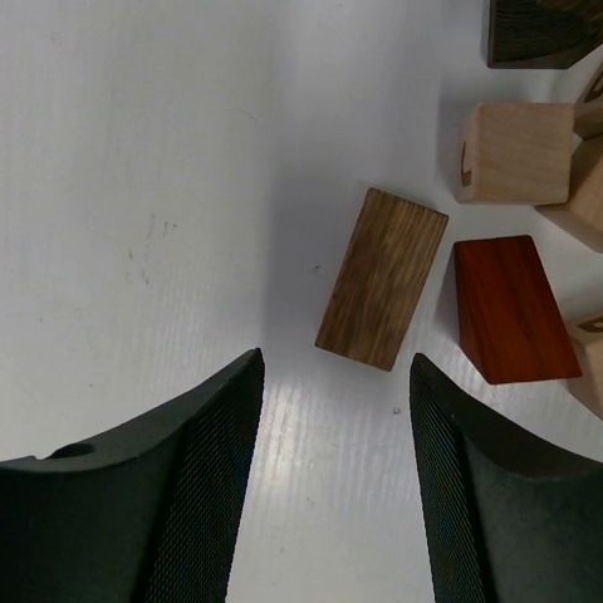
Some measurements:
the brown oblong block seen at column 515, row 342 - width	3 cm.
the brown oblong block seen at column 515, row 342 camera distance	16 cm.
